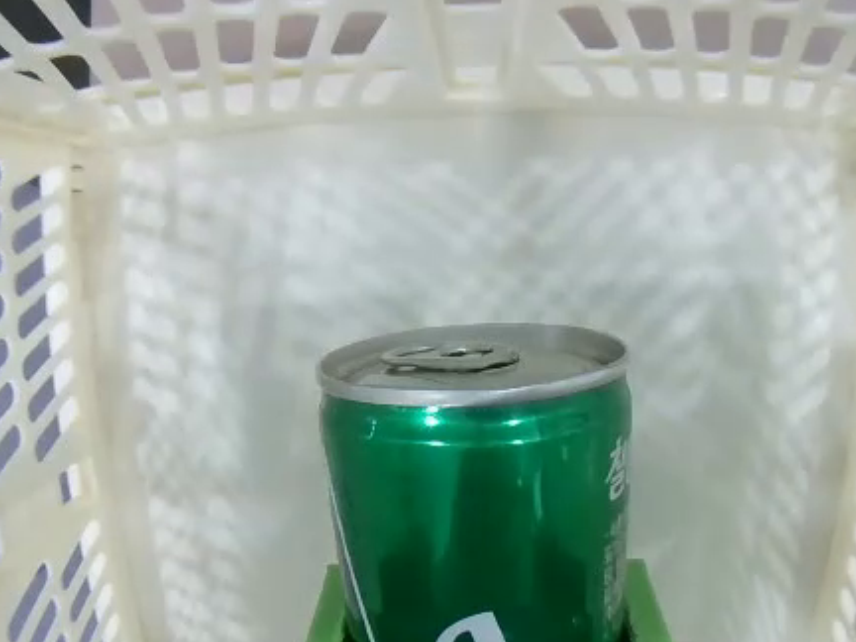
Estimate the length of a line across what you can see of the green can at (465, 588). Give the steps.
Physical span ~ 4.6 cm
Edge pixels: (347, 594), (620, 582)
Apparent span = sqrt((620 - 347)**2 + (594 - 582)**2) = 273 px
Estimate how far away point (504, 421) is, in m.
0.100
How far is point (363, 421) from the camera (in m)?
0.105
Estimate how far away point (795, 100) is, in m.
0.155
